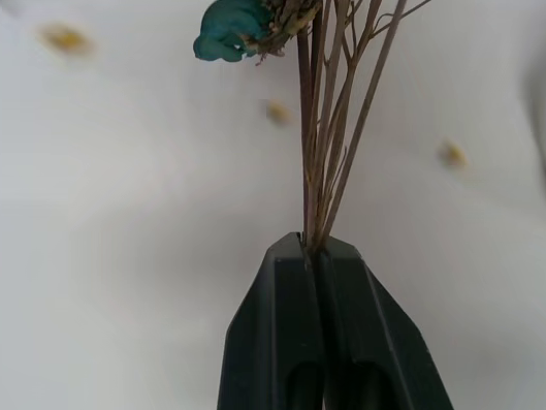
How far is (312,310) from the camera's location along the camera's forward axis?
68mm

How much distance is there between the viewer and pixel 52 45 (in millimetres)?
157

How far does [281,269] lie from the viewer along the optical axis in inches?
3.04

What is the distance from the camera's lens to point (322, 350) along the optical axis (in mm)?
63

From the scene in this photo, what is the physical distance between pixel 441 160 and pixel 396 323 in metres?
0.096

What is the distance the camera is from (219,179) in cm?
14.4

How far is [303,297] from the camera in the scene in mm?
71

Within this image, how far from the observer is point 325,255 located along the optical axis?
3.26 inches

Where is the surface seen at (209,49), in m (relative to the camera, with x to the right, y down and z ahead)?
(-0.016, -0.038, 0.099)

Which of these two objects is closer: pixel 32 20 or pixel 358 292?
pixel 358 292

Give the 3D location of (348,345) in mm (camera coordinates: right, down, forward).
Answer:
(12, 22, 64)

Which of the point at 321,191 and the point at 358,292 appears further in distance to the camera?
the point at 321,191

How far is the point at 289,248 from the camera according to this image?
8.5 cm

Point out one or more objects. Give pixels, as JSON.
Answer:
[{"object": "yellow flower spray", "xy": [332, 91]}]

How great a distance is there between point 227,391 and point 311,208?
0.045 m

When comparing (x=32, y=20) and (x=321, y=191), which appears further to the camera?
(x=32, y=20)

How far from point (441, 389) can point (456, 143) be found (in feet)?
0.366
